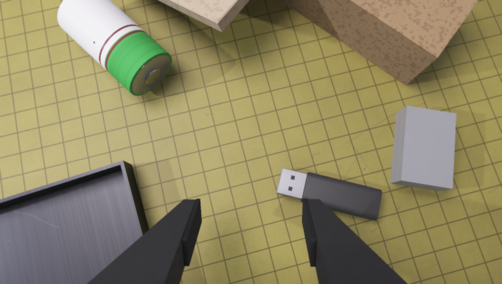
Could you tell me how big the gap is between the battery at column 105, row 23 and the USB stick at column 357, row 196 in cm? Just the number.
7
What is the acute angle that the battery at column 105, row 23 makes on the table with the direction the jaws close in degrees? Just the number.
43
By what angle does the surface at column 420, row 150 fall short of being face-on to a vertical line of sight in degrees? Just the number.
0
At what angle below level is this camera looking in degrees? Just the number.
78
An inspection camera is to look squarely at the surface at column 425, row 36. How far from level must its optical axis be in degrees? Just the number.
90
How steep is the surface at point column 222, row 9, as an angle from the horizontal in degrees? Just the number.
19
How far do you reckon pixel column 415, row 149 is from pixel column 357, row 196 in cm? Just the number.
3
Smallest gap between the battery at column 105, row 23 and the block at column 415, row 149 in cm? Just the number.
11
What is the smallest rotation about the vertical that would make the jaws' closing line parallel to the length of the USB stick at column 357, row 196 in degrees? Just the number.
14
